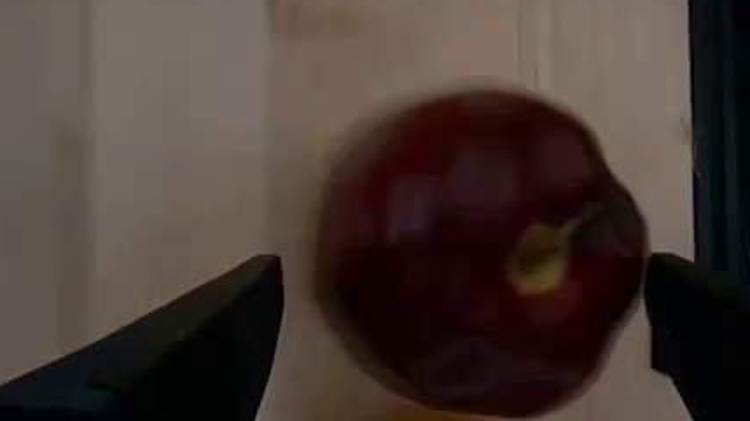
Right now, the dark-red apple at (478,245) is 0.8 centimeters from the gripper tips.
